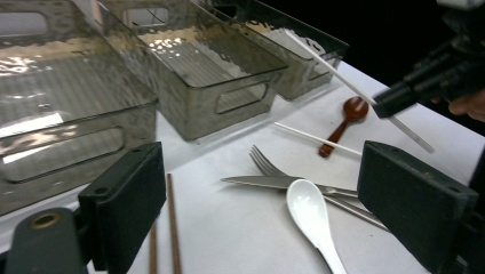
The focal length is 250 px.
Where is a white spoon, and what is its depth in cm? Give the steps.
Pixel: (307, 207)
Edges: (298, 179), (325, 259)
Apparent span = √((325 − 298)² + (259 − 179)²) = 84 px
True span ≈ 7.7 cm
Distance = focal length × true span ÷ apparent span = 250 × 7.7 ÷ 84 = 22.9 cm
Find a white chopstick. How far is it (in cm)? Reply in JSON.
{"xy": [324, 140], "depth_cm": 34.0}
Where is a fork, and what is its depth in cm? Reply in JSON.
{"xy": [267, 168], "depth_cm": 28.8}
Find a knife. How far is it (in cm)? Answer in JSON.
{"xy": [275, 182], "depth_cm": 26.7}
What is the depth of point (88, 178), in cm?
22.1
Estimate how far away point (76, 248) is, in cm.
5.0
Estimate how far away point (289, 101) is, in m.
0.415
